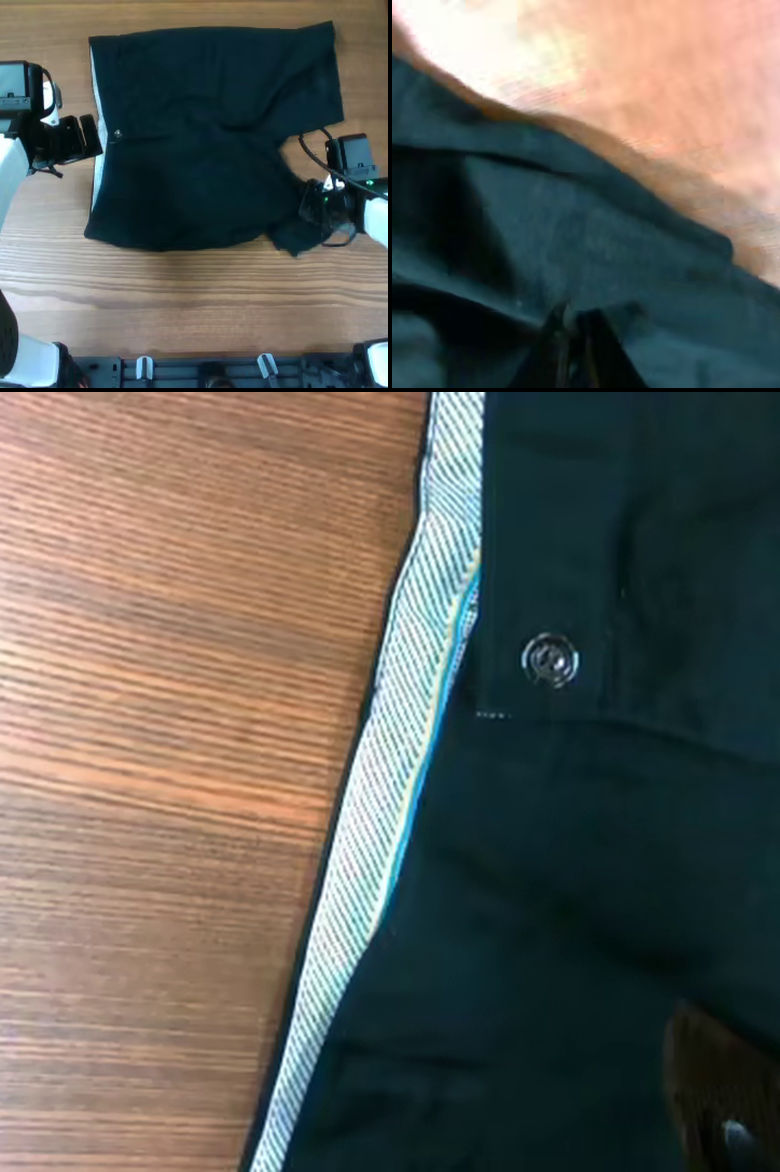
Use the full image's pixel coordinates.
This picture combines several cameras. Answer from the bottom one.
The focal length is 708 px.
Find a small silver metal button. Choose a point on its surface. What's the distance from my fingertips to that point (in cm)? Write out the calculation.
Where the fingertips would meet: pixel (319, 1032), depth ≈ 9.5 cm
Small silver metal button: pixel (550, 660), depth ≈ 19.7 cm
Forward = object depth - fingertip depth = 19.7 - 9.5 = 10.2 cm
Right of the fingertips ≈ 6.4 cm
Down from the fingertips ≈ -6.8 cm
Distance = √(forward² + right² + down²) = √(10.2² + 6.4² + (-6.8)²) = 13.8 cm
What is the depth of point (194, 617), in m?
0.189
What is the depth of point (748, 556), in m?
0.214
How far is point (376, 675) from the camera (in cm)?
19.8
